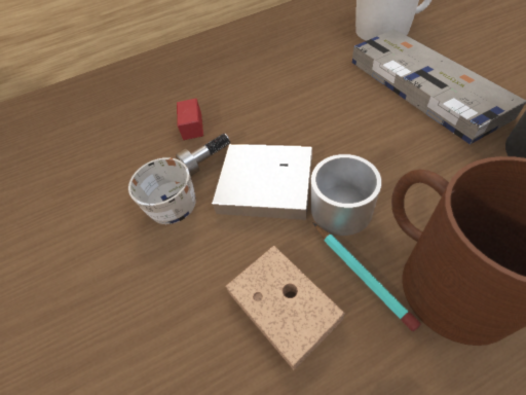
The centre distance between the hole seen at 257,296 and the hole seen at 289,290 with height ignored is 27 millimeters.
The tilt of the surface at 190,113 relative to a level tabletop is 0°.
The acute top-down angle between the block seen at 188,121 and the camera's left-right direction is 80°.
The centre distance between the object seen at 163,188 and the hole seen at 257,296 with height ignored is 154 millimeters.
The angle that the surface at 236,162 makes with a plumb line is 90°.
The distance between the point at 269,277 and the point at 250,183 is 107 millimeters.
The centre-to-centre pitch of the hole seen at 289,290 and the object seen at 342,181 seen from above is 107 millimeters.
